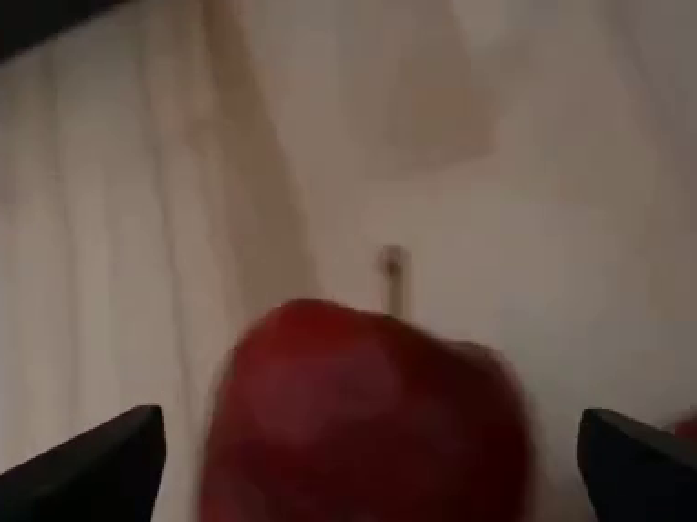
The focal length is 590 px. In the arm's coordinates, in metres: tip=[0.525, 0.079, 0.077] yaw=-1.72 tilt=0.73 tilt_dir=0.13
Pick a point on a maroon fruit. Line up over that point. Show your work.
Maroon fruit: at (362, 477)
Spot straight below the gripper: (383, 436)
Error right in the image ≈ -0.004 m
Error up in the image ≈ -0.008 m
Image right, in the arm's axes = (cos(yaw), sin(yaw)) = (cos(-1.72), sin(-1.72)) = (-0.149, -0.989)
Image up, in the arm's axes = (-sin(yaw), cos(yaw)) = (0.989, -0.149)
Move = error right × image right + error up × image up = -0.004 × (-0.149, -0.989) + (-0.008) × (0.989, -0.149) = (-0.007, 0.005) m
Target = tip + move = (0.525, 0.079) + (-0.007, 0.005) = (0.518, 0.084) m
Distance to move = √((-0.007)² + 0.005²) = 0.009 m
Lined up before the move (within 0.02 m)? 0.009 < 0.02, so yes
